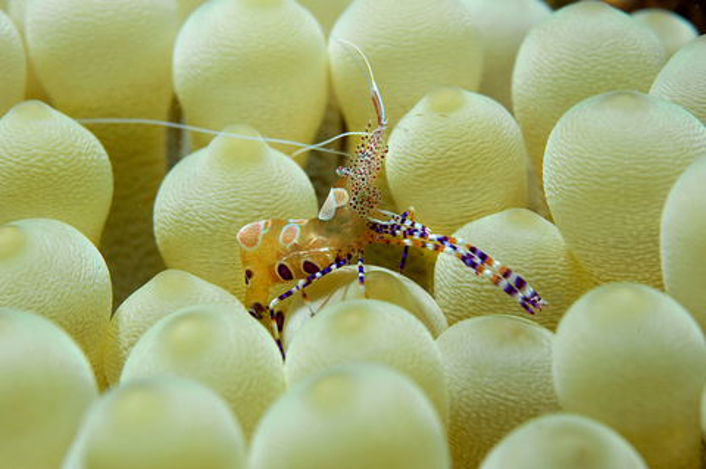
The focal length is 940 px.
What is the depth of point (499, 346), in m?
0.068
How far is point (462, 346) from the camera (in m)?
0.069
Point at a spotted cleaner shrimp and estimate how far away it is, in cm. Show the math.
Position in the image: (341, 230)
Edge pixels: (77, 119), (544, 300)
Size in pixels = √((544 - 77)² + (300 - 119)²) = 501 px
True size ≈ 4.5 cm
Distance from the camera = focal length · true size / size in pixels = 940 · 4.5 / 501 = 8.4 cm
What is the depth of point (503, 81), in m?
0.107
